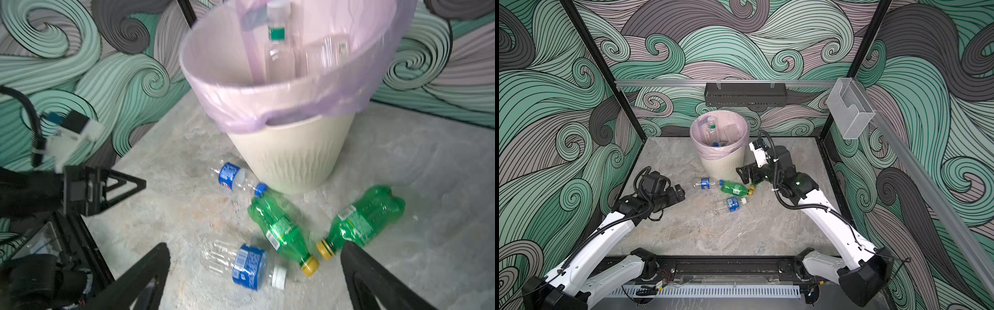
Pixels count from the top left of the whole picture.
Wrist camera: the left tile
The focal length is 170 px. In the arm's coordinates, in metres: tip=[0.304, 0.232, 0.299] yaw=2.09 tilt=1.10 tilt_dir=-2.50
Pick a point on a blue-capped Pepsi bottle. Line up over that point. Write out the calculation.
Blue-capped Pepsi bottle: pixel (235, 179)
Going straight down, the gripper lands at: (286, 273)
Error right in the image ≈ -0.097 m
Error up in the image ≈ 0.174 m
Image right, in the arm's axes = (cos(yaw), sin(yaw)) = (cos(2.09), sin(2.09)) = (-0.496, 0.868)
Image up, in the arm's axes = (-sin(yaw), cos(yaw)) = (-0.868, -0.496)
Move = error right · image right + error up · image up = -0.097 · (-0.496, 0.868) + 0.174 · (-0.868, -0.496) = (-0.103, -0.170) m
Goal = tip + move = (0.304, 0.232) + (-0.103, -0.170) = (0.201, 0.062) m
Distance to move = √((-0.103)² + (-0.170)²) = 0.199 m
Lined up already (within 0.02 m)? 0.199 ≥ 0.02, so no
